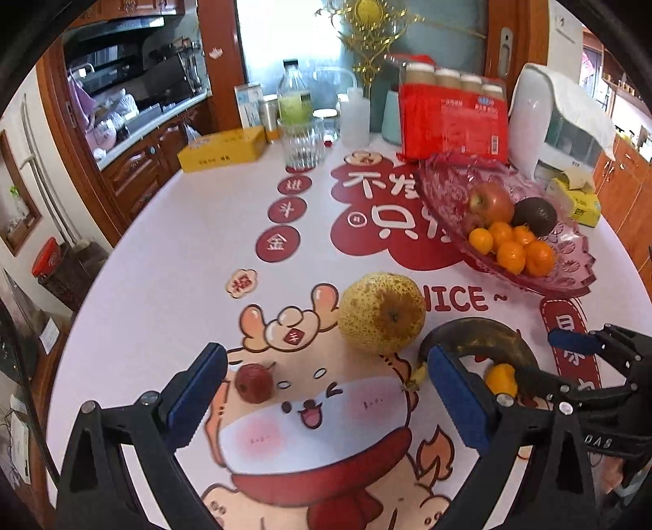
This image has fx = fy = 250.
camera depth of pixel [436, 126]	36cm
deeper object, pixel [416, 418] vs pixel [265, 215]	pixel [265, 215]
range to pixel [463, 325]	19cm
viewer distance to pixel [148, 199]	111cm
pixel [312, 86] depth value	47cm
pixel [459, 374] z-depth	8cm
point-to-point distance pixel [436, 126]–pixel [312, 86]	32cm
